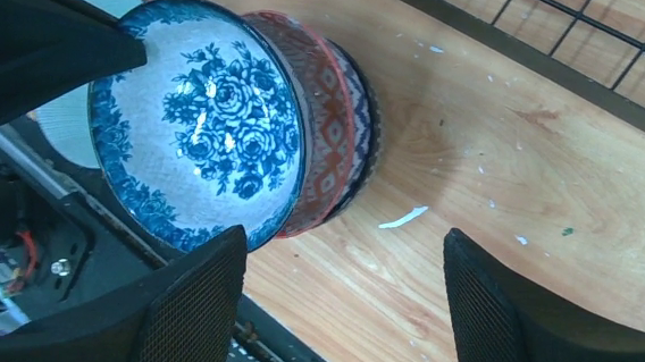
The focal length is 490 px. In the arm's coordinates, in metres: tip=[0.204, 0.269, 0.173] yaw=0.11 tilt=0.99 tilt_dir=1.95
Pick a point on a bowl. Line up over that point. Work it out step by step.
Bowl: at (199, 114)
Where the gripper would land: (454, 222)
Gap right in the image: about -0.105 m
Gap up in the image: about 0.056 m
Image right, in the arm's axes = (cos(yaw), sin(yaw)) = (cos(0.11), sin(0.11)) = (0.994, 0.110)
Image up, in the arm's axes = (-sin(yaw), cos(yaw)) = (-0.110, 0.994)
Move = gap right * image right + gap up * image up = -0.105 * (0.994, 0.110) + 0.056 * (-0.110, 0.994) = (-0.111, 0.044) m
Target = tip + move = (0.204, 0.269) + (-0.111, 0.044) = (0.093, 0.313) m
Distance to move = sqrt((-0.111)^2 + 0.044^2) = 0.119 m
Lined up before moving (within 0.02 m)? 0.119 >= 0.02, so no
